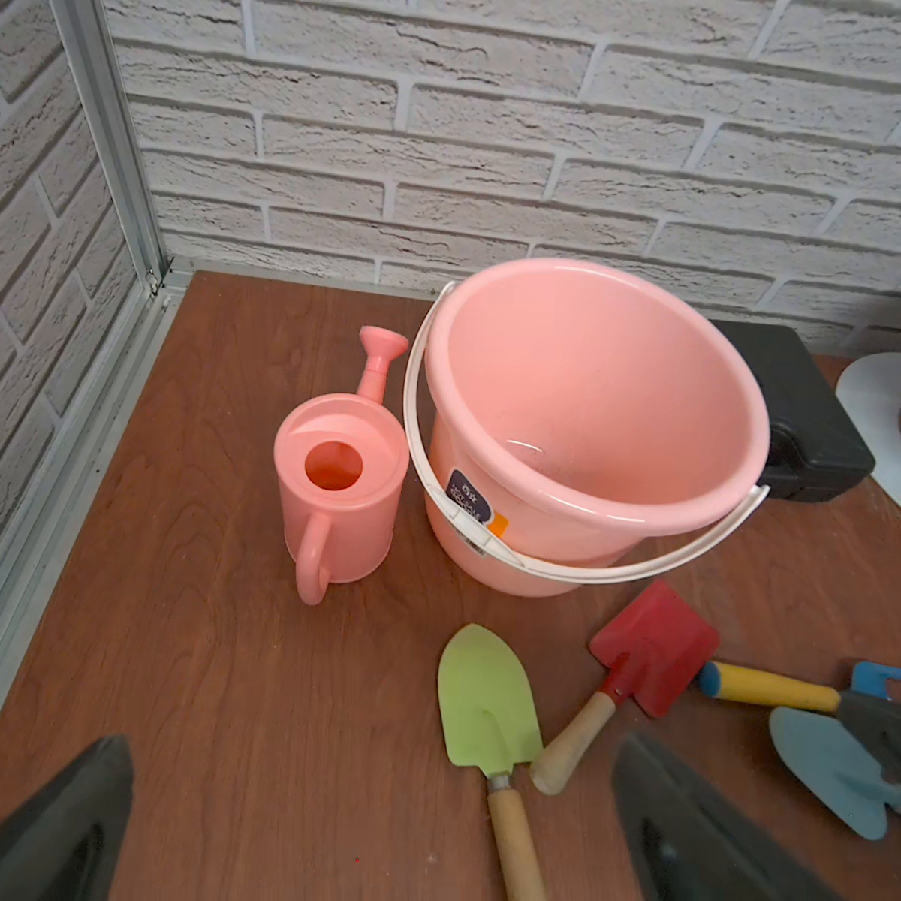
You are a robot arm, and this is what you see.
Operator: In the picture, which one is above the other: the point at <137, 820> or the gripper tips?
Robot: In the picture, the gripper tips are above the point at <137, 820>.
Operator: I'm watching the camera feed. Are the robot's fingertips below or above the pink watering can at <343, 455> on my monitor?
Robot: In the picture, the robot's fingertips are below the pink watering can at <343, 455>.
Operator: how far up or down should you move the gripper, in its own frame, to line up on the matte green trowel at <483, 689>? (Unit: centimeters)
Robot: Move 23.3cm down.
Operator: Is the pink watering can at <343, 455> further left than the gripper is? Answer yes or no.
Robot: Yes.
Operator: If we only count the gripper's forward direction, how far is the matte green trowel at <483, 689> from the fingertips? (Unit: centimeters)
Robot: That'd be 21.2cm.
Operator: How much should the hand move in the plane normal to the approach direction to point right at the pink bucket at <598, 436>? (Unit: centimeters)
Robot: Move 19.6cm right and 9.2cm down.
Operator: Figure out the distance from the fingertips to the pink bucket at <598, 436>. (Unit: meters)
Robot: About 0.405m from the pink bucket at <598, 436>.
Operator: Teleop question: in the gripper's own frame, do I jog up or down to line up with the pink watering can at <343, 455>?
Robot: It's down in the gripper's frame.
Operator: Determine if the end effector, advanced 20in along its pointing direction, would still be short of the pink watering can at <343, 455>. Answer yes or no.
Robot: No.
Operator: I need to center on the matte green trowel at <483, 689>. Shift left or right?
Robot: It's right for the matte green trowel at <483, 689>.
